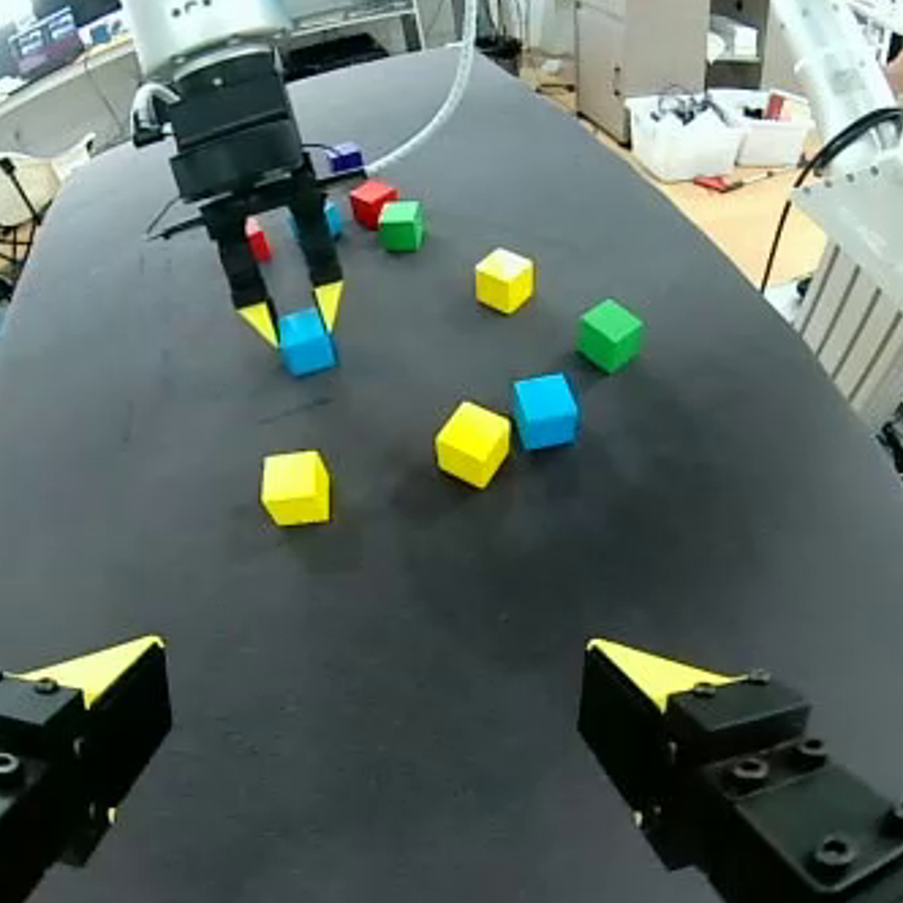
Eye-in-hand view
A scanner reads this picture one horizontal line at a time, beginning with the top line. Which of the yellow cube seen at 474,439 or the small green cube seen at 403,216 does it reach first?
The small green cube
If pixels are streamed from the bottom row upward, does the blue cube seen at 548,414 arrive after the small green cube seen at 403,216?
No
